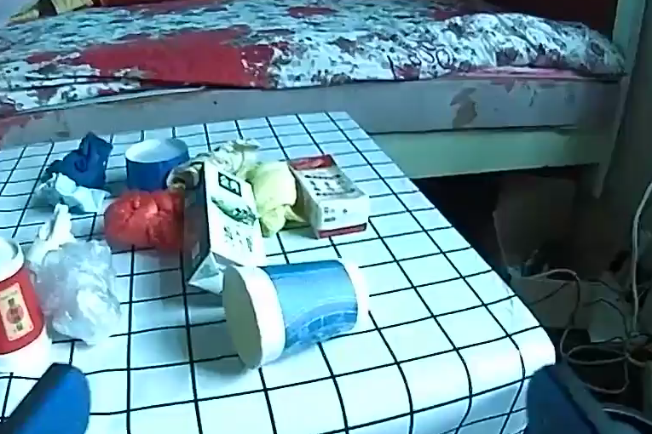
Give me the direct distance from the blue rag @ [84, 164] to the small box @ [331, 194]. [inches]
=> approx. 11.0 inches
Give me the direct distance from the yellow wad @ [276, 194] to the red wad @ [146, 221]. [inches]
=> approx. 4.8 inches
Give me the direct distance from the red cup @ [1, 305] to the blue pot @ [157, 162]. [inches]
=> approx. 10.2 inches
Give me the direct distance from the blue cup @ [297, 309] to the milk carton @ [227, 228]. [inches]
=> approx. 4.1 inches
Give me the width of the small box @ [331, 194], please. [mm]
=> approx. 60 millimetres
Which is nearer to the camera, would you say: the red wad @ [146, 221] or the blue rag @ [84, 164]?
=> the red wad
